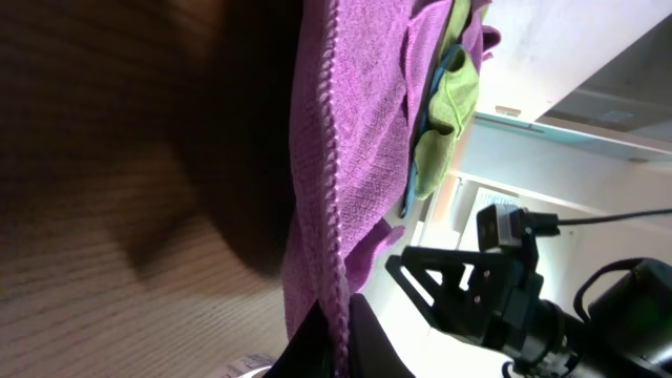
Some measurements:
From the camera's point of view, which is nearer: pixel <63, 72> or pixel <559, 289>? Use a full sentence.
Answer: Depth-wise, of pixel <63, 72> and pixel <559, 289>, the nearer is pixel <63, 72>.
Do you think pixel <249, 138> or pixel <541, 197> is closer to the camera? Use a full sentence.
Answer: Looking at pixel <249, 138> and pixel <541, 197>, what sits nearer the lens is pixel <249, 138>.
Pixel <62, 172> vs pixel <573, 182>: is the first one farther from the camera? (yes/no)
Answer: No.
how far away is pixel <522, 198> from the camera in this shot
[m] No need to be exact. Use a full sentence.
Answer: Pixel <522, 198> is at a depth of 3.2 metres.
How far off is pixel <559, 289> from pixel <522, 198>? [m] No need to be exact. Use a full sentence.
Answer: Measured point to point, pixel <522, 198> and pixel <559, 289> are 0.9 metres apart.
